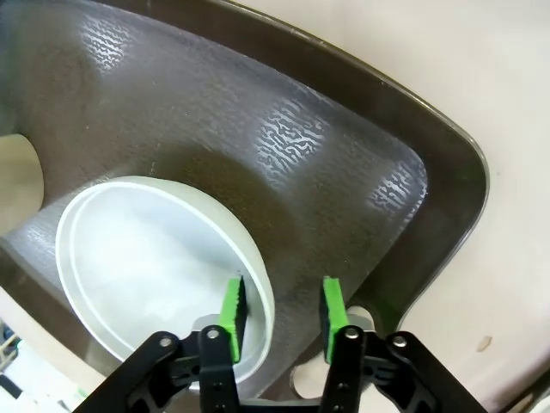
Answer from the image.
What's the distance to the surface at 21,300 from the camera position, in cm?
21.8 cm
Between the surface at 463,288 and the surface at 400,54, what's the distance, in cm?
13.5 cm
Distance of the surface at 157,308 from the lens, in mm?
166 mm
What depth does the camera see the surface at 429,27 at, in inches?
4.6 in
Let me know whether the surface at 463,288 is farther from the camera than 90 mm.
yes
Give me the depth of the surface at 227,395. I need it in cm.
7.7 cm
